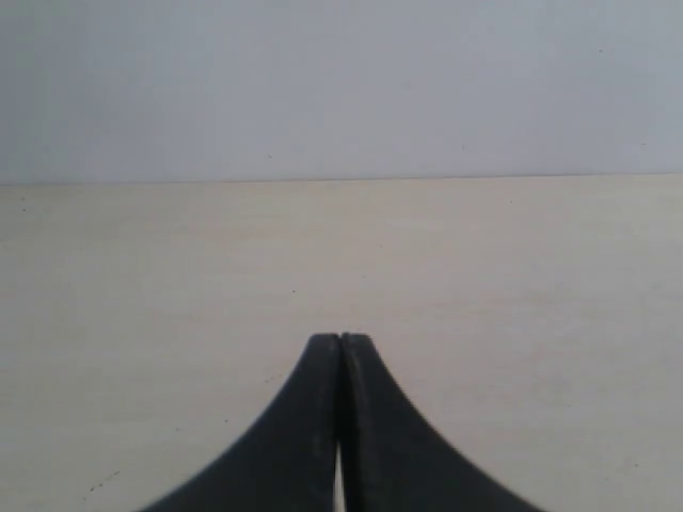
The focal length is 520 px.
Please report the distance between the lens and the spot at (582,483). 314 mm.
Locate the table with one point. (160,267)
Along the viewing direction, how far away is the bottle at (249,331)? Not in the image.
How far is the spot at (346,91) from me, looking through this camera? 642 mm.
